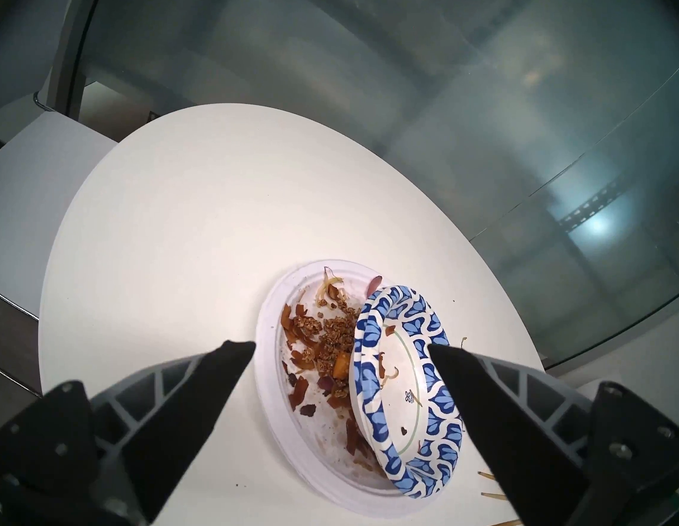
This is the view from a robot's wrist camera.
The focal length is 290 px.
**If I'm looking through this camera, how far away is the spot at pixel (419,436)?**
27.0 cm

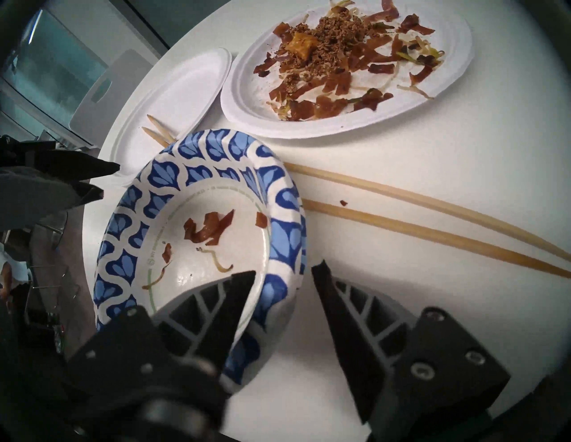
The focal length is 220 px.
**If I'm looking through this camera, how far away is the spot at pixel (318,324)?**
12.0 cm

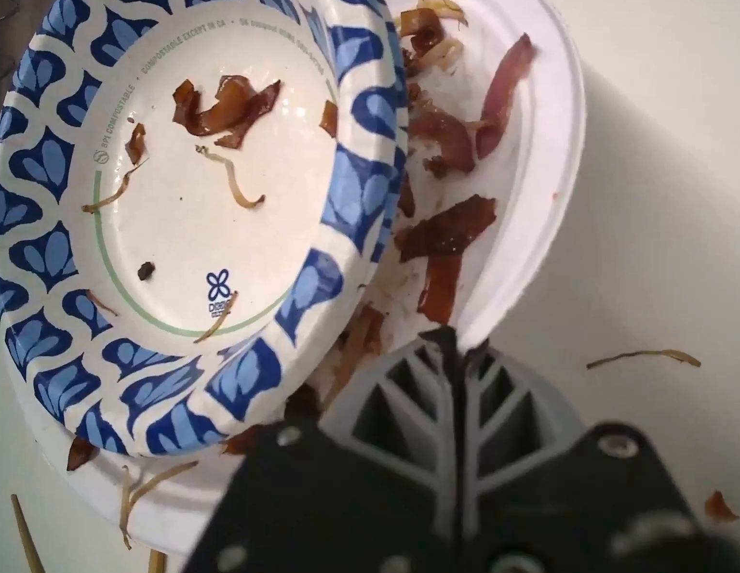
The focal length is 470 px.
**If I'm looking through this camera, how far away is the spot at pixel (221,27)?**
18.8 cm

